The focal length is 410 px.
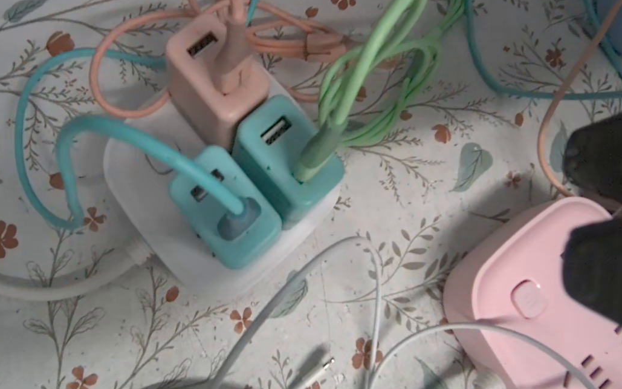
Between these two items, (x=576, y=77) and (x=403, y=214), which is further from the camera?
(x=576, y=77)

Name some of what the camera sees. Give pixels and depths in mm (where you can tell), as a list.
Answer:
- white socket (240, 276)
- pink plug (214, 94): 151 mm

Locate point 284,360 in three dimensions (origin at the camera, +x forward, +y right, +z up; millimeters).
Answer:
(209, -15, -81)

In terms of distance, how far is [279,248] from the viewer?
0.619 ft

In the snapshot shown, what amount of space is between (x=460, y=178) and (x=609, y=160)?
0.12 meters

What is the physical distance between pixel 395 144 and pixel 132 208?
15.4 cm

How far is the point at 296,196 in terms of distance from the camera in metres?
0.15

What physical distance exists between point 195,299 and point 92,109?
0.11 m

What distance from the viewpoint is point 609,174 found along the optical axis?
13.2cm

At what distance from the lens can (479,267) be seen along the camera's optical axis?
0.710ft

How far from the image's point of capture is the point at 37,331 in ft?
0.60

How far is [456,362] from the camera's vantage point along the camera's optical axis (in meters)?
0.23

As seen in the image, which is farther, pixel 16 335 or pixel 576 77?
pixel 576 77

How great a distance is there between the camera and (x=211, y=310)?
206 millimetres

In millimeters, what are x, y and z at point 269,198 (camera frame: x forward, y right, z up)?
(158, -17, -2)

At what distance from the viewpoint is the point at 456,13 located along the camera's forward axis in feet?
0.91

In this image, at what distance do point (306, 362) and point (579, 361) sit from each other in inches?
5.16

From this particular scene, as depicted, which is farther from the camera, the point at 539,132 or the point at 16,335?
the point at 539,132
